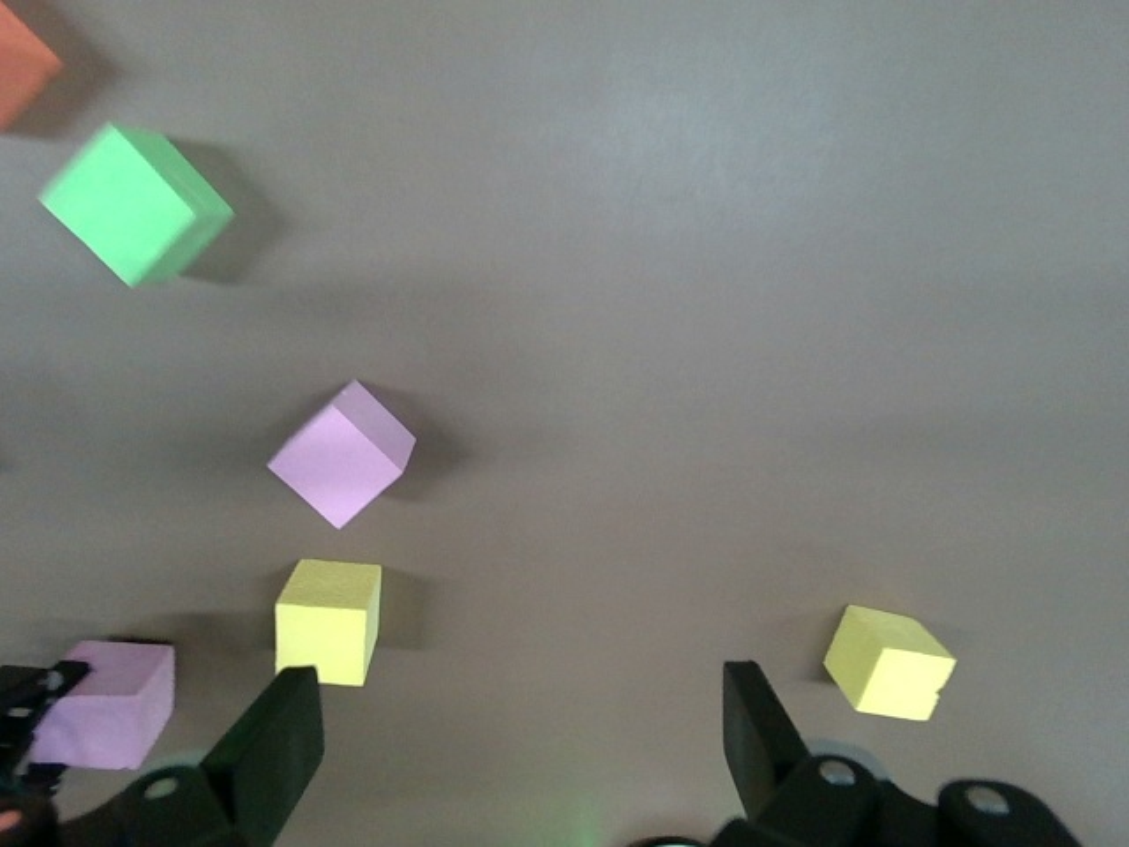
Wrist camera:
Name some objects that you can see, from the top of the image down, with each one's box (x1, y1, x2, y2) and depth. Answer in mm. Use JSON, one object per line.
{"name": "green cube", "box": [39, 124, 233, 286], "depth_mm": 369}
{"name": "purple cube", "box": [268, 381, 416, 529], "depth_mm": 423}
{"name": "yellow cube", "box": [275, 559, 383, 686], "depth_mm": 456}
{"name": "yellow cube", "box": [824, 605, 956, 722], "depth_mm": 509}
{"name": "purple cube", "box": [30, 641, 175, 769], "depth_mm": 473}

